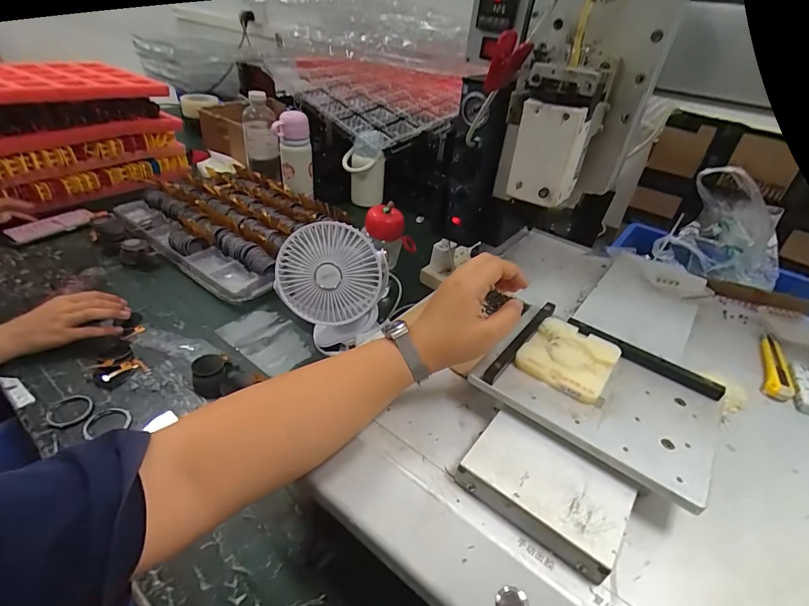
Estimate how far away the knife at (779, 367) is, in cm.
48.6
